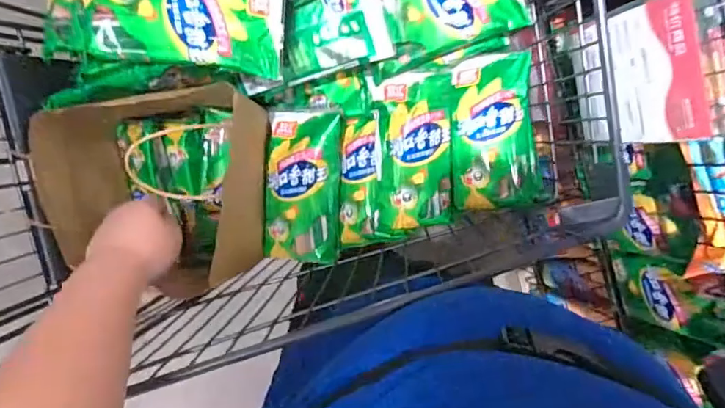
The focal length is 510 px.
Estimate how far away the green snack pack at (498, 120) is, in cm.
65.5
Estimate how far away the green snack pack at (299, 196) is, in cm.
66.3
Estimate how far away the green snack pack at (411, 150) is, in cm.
64.6
